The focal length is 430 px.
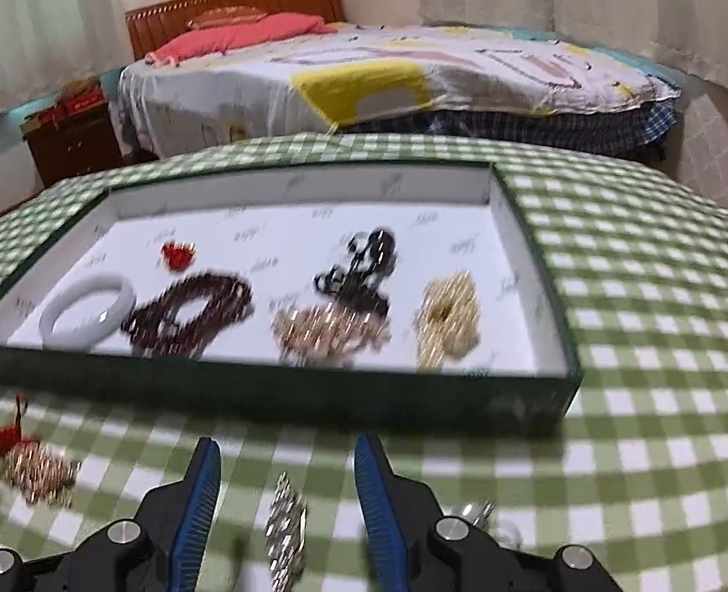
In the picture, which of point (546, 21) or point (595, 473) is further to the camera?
point (546, 21)

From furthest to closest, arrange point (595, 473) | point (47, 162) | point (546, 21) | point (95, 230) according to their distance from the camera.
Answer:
point (47, 162) → point (546, 21) → point (95, 230) → point (595, 473)

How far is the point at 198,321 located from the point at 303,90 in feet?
1.409

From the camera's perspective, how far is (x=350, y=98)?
0.566 metres

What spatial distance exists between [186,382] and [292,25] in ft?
7.517

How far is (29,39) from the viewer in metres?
1.457

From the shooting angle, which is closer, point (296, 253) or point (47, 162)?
point (296, 253)

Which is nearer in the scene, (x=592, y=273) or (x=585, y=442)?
(x=585, y=442)

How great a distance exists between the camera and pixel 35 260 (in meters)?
0.250

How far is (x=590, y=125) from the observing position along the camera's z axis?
0.902m

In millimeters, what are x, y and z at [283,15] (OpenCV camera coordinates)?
(-354, -1539, 1961)

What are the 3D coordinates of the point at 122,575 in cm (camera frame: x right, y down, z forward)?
(-4.1, 4.9, 5.6)

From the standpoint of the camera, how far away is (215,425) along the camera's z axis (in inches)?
6.64

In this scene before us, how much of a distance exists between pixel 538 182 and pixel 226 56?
1.700 meters

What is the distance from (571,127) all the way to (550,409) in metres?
0.931

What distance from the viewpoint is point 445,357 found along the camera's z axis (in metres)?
0.192

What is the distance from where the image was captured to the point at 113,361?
0.511ft

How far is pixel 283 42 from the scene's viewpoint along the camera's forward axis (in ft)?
5.692

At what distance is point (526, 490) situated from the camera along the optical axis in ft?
0.462

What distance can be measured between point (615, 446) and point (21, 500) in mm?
261

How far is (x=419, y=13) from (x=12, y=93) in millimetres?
2175

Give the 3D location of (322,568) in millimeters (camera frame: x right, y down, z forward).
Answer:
(-10, 88, 120)

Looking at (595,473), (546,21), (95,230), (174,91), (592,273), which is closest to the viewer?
(595,473)
